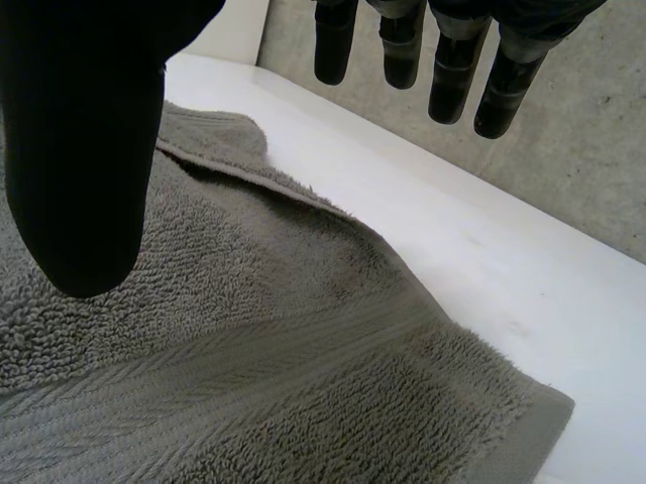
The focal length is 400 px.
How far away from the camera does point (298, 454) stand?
127 millimetres

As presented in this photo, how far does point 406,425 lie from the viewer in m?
0.147

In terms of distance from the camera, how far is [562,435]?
6.69 inches

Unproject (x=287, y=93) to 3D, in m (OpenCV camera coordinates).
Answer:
(-0.058, -0.260, 0.709)

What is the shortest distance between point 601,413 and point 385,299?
0.119m

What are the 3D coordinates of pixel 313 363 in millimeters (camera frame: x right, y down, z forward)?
(-2, 50, 159)

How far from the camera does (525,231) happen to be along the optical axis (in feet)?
1.401

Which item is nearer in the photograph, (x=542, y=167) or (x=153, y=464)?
(x=153, y=464)

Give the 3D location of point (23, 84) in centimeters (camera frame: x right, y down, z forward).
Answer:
(-4.9, -2.5, 6.5)

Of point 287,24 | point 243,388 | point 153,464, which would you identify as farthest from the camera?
point 287,24

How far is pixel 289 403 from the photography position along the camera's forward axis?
0.141m

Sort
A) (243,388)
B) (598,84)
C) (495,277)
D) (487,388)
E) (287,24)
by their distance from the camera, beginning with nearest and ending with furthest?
(243,388), (487,388), (495,277), (598,84), (287,24)

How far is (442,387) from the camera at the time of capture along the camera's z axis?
0.167 meters

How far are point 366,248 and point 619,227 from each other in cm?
42.8

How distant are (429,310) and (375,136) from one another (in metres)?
0.449

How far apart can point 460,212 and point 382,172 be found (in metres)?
0.095

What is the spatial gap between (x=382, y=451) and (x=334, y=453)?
1.7cm

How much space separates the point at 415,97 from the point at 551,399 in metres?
0.561

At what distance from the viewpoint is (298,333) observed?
17.0 cm

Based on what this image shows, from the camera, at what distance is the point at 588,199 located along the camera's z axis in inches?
19.74

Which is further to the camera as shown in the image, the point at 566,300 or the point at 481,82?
the point at 481,82

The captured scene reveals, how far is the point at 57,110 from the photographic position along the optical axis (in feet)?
0.216
